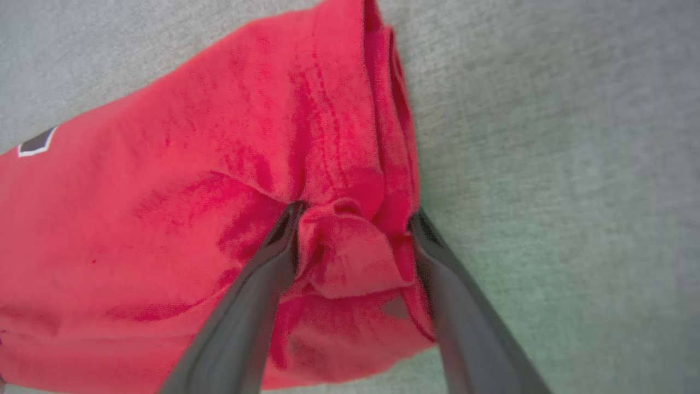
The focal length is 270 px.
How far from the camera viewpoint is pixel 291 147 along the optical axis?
0.087 metres

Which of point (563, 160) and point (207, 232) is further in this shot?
point (207, 232)

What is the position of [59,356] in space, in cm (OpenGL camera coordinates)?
(-16.0, -9.0, -13.7)

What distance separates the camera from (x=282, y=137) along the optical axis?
0.284 ft

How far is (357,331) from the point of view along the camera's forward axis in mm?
93

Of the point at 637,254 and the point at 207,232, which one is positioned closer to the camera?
the point at 637,254

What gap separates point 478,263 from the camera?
87mm

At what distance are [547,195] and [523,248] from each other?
1.8 cm

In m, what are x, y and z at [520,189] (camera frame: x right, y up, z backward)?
(0.052, 0.002, -0.080)

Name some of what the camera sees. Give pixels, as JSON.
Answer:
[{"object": "garment", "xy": [163, 219]}]

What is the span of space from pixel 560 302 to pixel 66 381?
238 millimetres

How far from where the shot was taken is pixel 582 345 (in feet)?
0.271

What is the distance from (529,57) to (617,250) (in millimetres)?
62

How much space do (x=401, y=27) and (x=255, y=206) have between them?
7.7 cm

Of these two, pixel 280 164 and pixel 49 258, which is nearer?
pixel 280 164

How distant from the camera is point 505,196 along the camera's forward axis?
0.267ft

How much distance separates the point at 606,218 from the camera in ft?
0.247

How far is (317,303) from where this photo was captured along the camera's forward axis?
0.097m
